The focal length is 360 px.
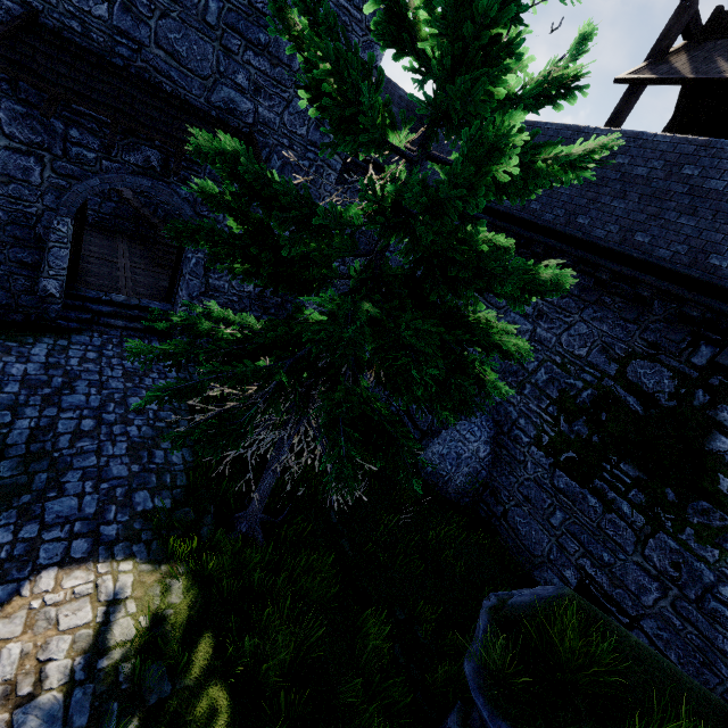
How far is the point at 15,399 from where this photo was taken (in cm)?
711

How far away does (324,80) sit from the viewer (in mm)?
3428

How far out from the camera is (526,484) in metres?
10.1

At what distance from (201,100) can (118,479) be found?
891cm

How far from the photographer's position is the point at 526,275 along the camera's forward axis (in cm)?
351

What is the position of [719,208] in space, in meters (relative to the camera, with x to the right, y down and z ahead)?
(7.14, -3.12, 7.32)

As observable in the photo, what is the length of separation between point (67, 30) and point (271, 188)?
316 inches

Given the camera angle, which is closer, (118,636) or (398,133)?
(398,133)

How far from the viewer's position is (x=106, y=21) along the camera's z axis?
7.55m

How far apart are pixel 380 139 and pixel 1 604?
7065mm

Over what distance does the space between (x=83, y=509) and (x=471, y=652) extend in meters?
6.37

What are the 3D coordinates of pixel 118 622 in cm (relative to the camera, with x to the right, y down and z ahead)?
(-324, 342, 480)

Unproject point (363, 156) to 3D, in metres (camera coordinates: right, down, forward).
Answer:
(-0.01, -2.66, 4.66)

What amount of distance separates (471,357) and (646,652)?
5695 millimetres

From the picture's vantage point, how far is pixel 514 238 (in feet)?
35.8

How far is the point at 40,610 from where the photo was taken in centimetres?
456

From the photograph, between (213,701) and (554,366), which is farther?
(554,366)

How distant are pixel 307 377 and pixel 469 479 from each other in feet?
27.6

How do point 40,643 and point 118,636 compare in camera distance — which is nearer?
point 40,643

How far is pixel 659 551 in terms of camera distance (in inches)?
307

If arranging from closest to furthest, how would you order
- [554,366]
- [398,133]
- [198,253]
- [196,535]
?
1. [398,133]
2. [196,535]
3. [554,366]
4. [198,253]

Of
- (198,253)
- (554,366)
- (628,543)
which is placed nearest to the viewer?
(628,543)

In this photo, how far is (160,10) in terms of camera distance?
7.84 metres
